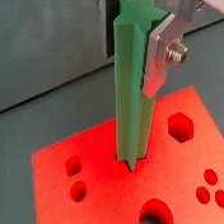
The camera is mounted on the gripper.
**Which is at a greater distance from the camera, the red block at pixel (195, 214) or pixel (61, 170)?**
Of the red block at pixel (195, 214) and pixel (61, 170), the more remote from the camera is pixel (61, 170).

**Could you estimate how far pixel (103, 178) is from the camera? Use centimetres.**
In this image, the depth of pixel (103, 178) is roughly 23.3 centimetres.

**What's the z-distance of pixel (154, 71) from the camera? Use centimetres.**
The distance from the camera to pixel (154, 71) is 12.3 centimetres.

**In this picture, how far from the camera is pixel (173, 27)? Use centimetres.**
From the viewpoint of this photo, pixel (173, 27) is 10.8 centimetres away.

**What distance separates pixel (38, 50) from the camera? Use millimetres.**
The distance from the camera to pixel (38, 50) is 343 millimetres.

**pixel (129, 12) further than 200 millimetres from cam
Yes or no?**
no

